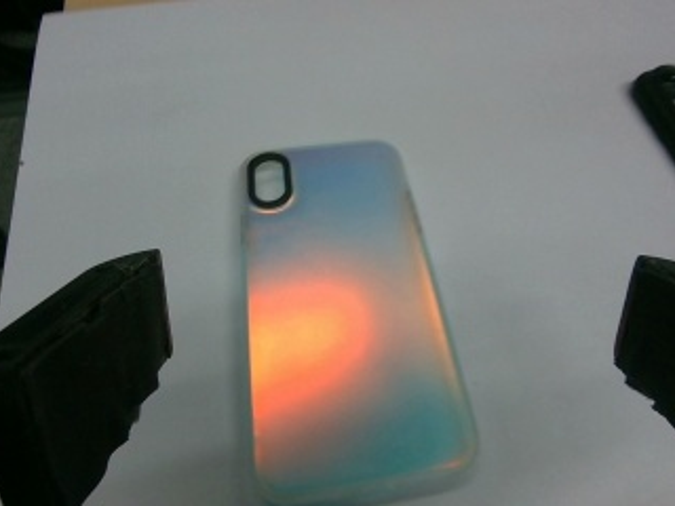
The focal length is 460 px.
[request] Distance from camera: which is greater, the spot at pixel (431, 57) or the iridescent phone case near (346, 327)? Use a full sentence.
[reply] Checking the spot at pixel (431, 57) against the iridescent phone case near (346, 327), the farther from the camera turns out to be the spot at pixel (431, 57).
[request] Camera distance of the spot at pixel (11, 283)? Use a full sentence.
[reply] Relative to the camera, the spot at pixel (11, 283) sits at a depth of 18.5 centimeters.
[request] Give me the range from the camera to the spot at pixel (127, 119). Use a full sentence.
[reply] The camera is separated from the spot at pixel (127, 119) by 23.5 centimeters.
[request] From this vantage point, how far off is the spot at pixel (287, 338)? Use a full sentence.
[reply] The scene depth at the spot at pixel (287, 338) is 17.0 centimeters.
[request] Which is nearer in depth, the spot at pixel (568, 452) or the spot at pixel (519, 95)? Use a full sentence.
[reply] Looking at the spot at pixel (568, 452) and the spot at pixel (519, 95), what sits nearer the lens is the spot at pixel (568, 452).
[request] How far from the camera would you say the spot at pixel (237, 203) is? Use a full sentence.
[reply] The distance between the camera and the spot at pixel (237, 203) comes out to 20.8 centimeters.
[request] The spot at pixel (568, 452) and the iridescent phone case near (346, 327): distance? Use a full sentence.
[reply] The spot at pixel (568, 452) and the iridescent phone case near (346, 327) are 8.8 centimeters apart.
